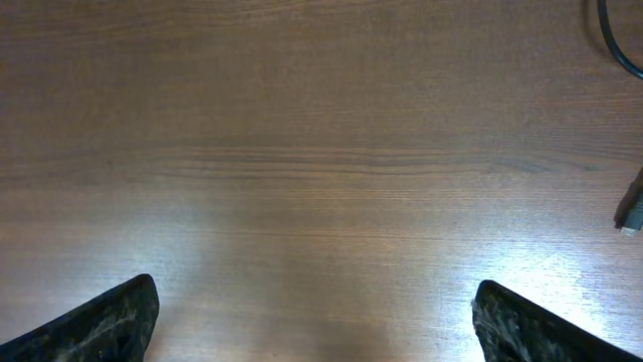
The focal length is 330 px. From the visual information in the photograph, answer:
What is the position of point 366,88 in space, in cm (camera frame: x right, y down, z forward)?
(5.0, -9.5, 34.2)

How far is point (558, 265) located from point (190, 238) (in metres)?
0.421

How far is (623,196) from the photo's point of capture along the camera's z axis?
31.7 cm

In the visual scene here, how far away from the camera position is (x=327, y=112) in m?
0.353

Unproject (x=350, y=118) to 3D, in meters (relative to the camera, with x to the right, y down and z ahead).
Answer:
(0.033, -0.066, 0.350)

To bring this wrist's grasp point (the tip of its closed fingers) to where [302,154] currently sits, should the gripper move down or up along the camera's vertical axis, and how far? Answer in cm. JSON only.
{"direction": "up", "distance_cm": 6.3}

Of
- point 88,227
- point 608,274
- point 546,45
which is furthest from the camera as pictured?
point 88,227

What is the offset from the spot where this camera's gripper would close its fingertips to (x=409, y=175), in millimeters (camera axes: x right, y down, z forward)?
(97, -39, 255)

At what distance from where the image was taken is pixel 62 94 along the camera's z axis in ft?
1.339

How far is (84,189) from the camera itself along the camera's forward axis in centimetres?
42.8

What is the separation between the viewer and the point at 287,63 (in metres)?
0.351

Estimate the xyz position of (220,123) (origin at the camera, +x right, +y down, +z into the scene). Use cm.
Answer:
(-11.4, -6.5, 37.7)

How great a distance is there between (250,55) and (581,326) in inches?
18.15

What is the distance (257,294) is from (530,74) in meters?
0.386

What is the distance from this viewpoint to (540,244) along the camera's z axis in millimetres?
339

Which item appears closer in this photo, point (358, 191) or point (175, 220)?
point (358, 191)

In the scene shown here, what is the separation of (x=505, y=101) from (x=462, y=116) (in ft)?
0.138

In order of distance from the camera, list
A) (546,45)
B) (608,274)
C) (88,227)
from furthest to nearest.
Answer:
(88,227), (608,274), (546,45)

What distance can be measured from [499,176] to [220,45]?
1.084 feet

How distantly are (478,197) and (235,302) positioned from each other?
0.317m

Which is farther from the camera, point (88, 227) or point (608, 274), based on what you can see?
point (88, 227)

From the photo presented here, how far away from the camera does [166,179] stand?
404 millimetres

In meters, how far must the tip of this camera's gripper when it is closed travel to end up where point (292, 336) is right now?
0.359

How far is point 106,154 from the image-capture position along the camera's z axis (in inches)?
16.22

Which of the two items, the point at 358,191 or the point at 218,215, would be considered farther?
the point at 218,215

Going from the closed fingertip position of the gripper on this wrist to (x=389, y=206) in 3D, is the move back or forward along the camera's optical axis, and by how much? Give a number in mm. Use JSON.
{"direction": "forward", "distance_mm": 265}

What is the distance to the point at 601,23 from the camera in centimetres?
29.5
